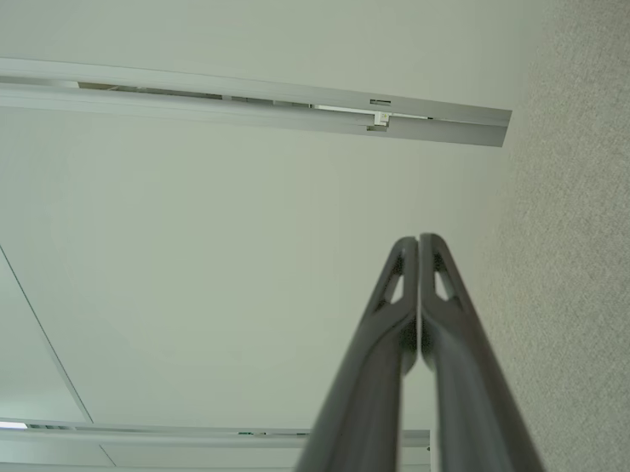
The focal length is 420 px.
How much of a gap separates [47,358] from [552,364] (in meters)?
1.337

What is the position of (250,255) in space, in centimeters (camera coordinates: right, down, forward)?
(-13.3, 4.2, 96.5)

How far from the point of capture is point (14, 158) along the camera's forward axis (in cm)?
89.2

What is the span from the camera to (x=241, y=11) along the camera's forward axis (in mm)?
656

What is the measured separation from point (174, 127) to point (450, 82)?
49.3 centimetres

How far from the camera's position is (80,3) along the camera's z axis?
2.275ft

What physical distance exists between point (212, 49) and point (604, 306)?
0.682 meters

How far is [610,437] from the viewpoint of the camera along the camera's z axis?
188 mm

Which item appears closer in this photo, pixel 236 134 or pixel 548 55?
pixel 548 55

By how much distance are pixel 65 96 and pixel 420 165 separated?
0.631 m

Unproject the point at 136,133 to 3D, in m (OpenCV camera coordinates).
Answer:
(-0.315, -0.185, 0.825)

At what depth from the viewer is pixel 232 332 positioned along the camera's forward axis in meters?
1.129

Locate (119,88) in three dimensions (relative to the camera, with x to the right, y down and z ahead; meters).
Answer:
(-0.329, -0.253, 0.782)

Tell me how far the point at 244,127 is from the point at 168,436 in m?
1.108

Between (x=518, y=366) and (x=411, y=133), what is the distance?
52.3cm

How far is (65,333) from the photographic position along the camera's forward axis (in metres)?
1.204

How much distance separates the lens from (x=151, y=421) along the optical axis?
141.9cm

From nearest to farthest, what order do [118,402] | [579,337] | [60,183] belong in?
[579,337], [60,183], [118,402]

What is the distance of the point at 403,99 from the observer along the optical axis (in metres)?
0.696

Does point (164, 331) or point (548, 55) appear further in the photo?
point (164, 331)

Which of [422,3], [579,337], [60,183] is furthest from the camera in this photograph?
[60,183]

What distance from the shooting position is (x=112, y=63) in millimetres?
745
